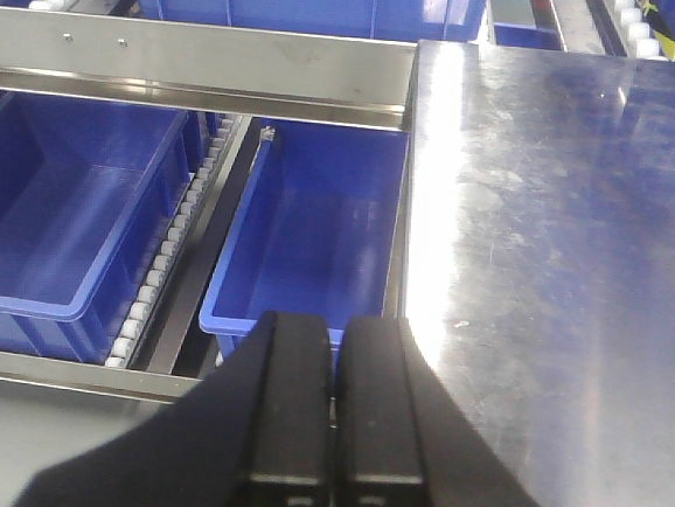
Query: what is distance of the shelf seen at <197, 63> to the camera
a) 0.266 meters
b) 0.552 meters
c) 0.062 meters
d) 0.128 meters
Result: b) 0.552 meters
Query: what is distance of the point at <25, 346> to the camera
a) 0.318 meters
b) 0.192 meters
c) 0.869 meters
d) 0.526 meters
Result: c) 0.869 meters
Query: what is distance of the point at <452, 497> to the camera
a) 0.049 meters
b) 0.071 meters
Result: b) 0.071 meters
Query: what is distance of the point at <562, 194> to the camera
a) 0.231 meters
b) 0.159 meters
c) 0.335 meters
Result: c) 0.335 meters
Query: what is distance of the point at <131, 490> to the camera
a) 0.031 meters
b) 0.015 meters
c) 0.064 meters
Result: c) 0.064 meters
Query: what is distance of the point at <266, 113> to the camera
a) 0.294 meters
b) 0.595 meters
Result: b) 0.595 meters
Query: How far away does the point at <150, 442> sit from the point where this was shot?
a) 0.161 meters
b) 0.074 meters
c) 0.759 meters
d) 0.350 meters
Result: b) 0.074 meters
